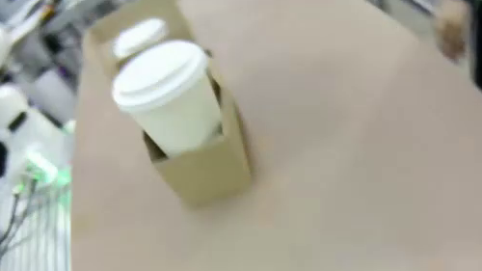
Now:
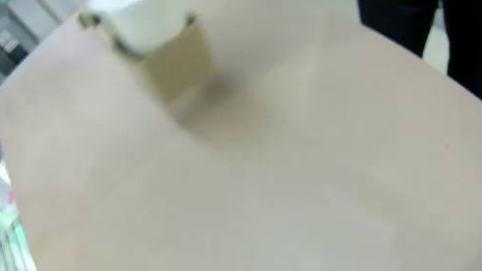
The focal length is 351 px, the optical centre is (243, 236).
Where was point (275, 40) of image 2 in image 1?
[389, 79]
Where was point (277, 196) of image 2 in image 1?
[345, 256]
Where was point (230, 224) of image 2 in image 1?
out of view
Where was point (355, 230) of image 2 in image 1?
out of view
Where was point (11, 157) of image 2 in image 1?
[81, 120]
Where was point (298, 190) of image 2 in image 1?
[370, 257]
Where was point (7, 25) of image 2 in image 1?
out of view
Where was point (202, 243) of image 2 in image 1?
out of view
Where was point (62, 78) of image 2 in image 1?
hidden
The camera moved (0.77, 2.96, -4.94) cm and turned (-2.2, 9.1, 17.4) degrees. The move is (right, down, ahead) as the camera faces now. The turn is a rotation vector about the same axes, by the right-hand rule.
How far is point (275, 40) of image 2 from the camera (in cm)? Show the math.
In image 1: (389, 79)
Lens distortion: too large to triangulate
Depth by eye ~ 46.9 cm
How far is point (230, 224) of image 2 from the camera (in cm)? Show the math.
In image 1: out of view, so can't triangulate
Depth by eye ~ 39.5 cm
